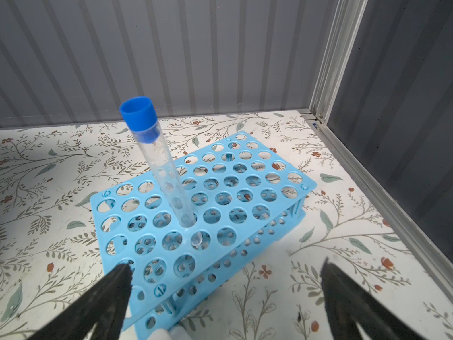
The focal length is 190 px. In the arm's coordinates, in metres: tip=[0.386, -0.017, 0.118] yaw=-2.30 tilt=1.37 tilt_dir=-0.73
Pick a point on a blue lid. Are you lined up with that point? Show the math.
Blue lid: pixel (137, 112)
Spot straight below the gripper: (223, 335)
Offset right in the picture: about -0.041 m
Offset up in the picture: about 0.043 m
Picture right, in the arm's axes = (cos(yaw), sin(yaw)) = (cos(-2.30), sin(-2.30)) = (-0.666, -0.746)
Picture up, in the arm's axes = (-sin(yaw), cos(yaw)) = (0.746, -0.666)
Move = offset right * picture right + offset up * picture up = -0.041 * (-0.666, -0.746) + 0.043 * (0.746, -0.666) = (0.059, 0.002) m
New position = tip + move = (0.386, -0.017) + (0.059, 0.002) = (0.445, -0.015) m
Length of the move = sqrt(0.059^2 + 0.002^2) = 0.059 m
Lined up (within 0.02 m)? 0.059 >= 0.02, so no
